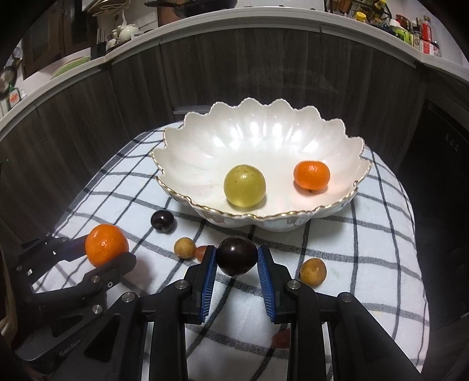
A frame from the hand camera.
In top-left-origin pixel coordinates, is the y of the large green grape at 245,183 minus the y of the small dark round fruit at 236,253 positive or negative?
negative
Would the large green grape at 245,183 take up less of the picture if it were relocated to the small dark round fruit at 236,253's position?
no
